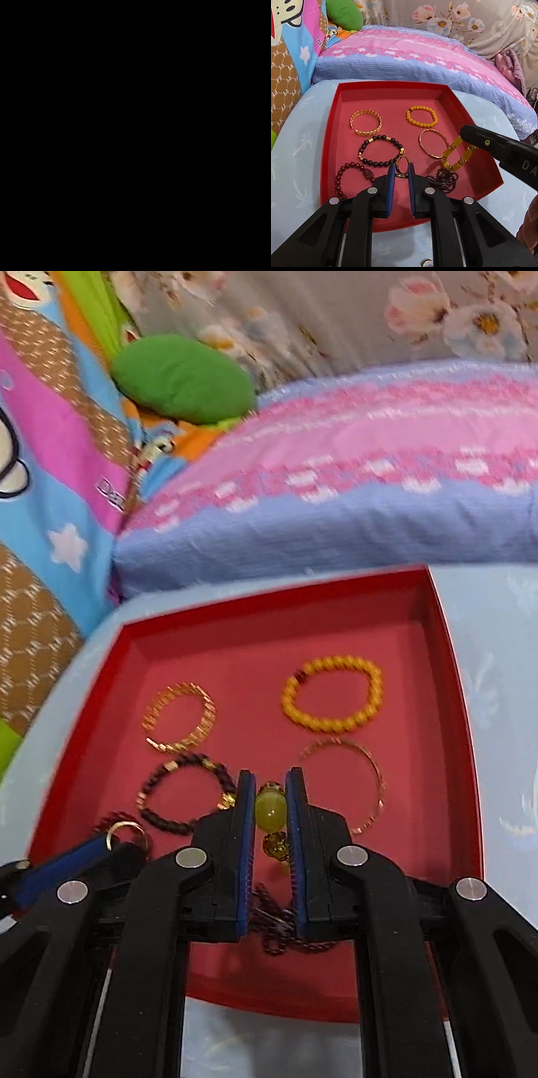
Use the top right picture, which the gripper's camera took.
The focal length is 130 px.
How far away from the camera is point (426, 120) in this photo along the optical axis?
0.252 metres

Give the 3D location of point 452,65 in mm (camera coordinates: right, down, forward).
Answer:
(190, -264, 419)

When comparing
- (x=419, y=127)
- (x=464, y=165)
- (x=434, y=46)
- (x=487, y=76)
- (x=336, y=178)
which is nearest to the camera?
(x=336, y=178)

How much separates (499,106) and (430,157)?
46.2cm

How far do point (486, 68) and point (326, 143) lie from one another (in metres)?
0.934

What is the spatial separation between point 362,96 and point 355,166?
14.8cm

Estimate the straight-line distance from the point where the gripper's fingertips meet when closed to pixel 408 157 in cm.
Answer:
6.6

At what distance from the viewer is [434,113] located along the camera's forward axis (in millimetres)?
263

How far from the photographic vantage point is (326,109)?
0.226 meters

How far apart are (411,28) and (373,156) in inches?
43.61

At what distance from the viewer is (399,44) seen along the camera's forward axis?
1.513 ft

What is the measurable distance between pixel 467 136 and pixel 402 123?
13.5 cm

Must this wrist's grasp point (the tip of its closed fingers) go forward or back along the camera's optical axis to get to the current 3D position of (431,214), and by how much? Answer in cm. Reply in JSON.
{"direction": "back", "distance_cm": 6.8}

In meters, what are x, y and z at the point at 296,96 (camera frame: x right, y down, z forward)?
(-0.266, -0.092, 0.218)

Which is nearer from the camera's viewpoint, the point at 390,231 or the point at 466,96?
the point at 390,231

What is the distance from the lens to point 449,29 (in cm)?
77.3

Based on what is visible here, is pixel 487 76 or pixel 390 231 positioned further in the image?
pixel 487 76

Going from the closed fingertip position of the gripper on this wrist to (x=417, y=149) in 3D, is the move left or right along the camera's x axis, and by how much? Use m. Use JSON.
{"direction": "right", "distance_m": 0.026}

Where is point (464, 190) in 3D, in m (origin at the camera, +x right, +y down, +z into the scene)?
(0.099, 0.093, 0.176)

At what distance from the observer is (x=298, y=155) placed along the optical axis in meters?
0.156

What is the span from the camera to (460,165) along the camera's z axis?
6.42 inches

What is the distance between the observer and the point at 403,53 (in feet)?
1.290

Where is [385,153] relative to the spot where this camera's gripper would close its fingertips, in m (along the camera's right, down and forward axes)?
(-0.025, -0.004, 0.063)

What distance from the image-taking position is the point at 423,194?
0.247ft

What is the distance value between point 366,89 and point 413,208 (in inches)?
9.00

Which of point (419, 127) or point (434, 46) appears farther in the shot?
point (434, 46)

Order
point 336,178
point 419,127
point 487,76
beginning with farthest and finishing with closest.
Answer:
point 487,76 → point 419,127 → point 336,178
